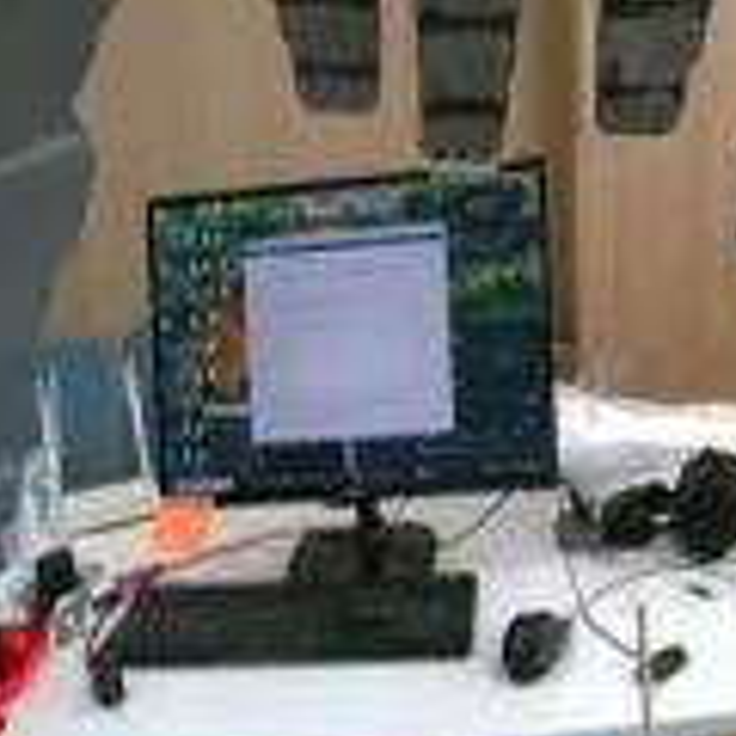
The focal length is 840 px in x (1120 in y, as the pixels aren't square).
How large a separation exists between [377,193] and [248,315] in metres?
0.21

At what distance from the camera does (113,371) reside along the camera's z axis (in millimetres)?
2761

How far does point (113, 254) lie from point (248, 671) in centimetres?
200.5

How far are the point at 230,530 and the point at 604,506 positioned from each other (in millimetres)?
578

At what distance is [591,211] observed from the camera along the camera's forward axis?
8.265 ft

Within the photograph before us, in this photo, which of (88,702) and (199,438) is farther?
(199,438)

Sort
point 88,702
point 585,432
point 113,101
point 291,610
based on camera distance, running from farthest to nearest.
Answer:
point 113,101
point 585,432
point 291,610
point 88,702

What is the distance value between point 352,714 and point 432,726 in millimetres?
86

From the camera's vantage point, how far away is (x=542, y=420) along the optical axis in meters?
1.09

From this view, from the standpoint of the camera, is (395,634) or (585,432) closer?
(395,634)

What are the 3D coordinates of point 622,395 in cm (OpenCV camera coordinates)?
(73.3, 6.0, 237.2)

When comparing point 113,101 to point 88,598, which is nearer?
point 88,598

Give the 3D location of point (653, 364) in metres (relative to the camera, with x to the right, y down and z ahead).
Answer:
(0.890, -0.007, 2.568)

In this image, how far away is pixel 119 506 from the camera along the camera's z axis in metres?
1.50

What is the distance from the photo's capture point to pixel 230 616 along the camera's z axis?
1.04m

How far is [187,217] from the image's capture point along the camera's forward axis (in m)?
1.18

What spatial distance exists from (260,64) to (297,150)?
0.22 m

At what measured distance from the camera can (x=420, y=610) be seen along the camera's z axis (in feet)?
3.27

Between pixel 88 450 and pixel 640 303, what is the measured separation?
1.78 metres

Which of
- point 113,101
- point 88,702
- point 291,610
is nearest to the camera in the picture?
point 88,702

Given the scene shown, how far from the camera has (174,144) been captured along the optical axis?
2719mm

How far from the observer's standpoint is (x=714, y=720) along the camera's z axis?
0.77 m

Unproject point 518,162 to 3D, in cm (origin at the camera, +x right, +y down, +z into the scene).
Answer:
(19.6, -20.0, 109.4)
